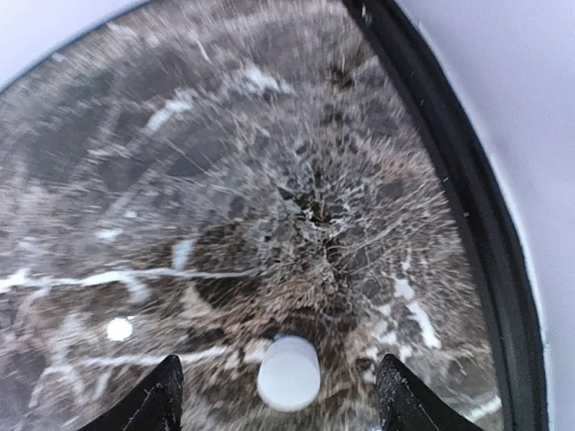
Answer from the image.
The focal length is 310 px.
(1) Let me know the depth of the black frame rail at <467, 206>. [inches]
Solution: It's 5.3 inches away.
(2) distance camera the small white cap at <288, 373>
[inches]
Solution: Around 4.1 inches.
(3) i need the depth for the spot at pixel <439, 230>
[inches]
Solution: Close to 5.1 inches.
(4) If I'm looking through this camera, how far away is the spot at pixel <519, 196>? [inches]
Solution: Approximately 5.6 inches.
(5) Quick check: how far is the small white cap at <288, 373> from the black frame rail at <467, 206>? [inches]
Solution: 4.5 inches or so.
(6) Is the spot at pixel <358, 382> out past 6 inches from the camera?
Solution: no
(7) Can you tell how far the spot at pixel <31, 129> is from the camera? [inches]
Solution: I'd say 5.9 inches.
